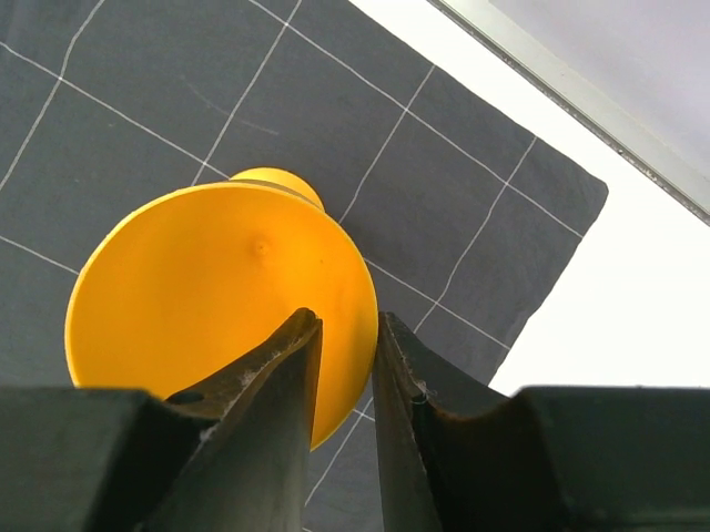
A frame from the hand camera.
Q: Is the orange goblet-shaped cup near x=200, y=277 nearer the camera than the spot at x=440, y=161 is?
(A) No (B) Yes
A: B
